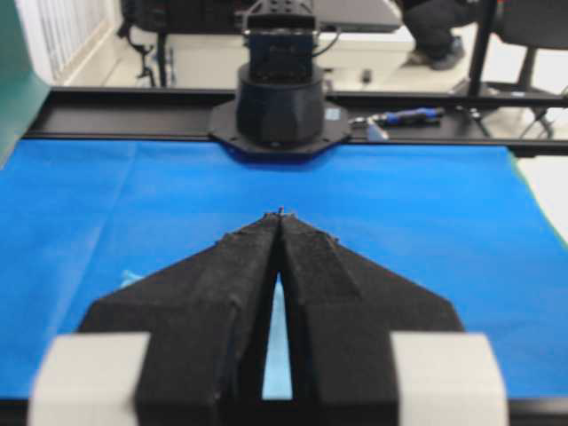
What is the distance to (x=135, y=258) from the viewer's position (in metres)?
0.573

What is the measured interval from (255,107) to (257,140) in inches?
1.89

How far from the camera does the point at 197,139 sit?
79.9cm

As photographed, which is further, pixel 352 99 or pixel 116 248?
pixel 352 99

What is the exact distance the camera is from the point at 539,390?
1.435 feet

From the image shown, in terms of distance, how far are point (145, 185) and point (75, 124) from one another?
207mm

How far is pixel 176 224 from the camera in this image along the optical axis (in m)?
0.629

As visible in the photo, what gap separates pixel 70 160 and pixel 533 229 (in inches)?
22.86

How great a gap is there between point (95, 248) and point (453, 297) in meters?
0.361

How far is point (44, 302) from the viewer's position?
20.19 inches

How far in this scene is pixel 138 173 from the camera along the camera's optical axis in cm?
72.6

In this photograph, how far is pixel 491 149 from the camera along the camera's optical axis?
80.1 cm

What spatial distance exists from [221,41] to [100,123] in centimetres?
71.7

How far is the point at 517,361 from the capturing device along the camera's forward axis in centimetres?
46.6

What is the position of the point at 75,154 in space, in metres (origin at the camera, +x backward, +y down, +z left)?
(-0.763, -0.074, 0.268)

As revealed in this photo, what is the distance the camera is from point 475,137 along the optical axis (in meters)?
0.825

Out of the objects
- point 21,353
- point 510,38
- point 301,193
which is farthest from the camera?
point 510,38

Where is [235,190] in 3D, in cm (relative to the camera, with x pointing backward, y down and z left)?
(-69.5, -2.3, 4.7)

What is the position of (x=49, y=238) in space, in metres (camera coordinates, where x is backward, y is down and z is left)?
(-0.599, 0.031, 0.239)

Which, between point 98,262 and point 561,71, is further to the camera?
point 561,71

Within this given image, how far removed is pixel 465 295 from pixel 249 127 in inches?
13.62

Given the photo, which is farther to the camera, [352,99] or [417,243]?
[352,99]

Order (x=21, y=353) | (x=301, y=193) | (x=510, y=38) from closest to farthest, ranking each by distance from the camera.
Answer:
(x=21, y=353), (x=301, y=193), (x=510, y=38)
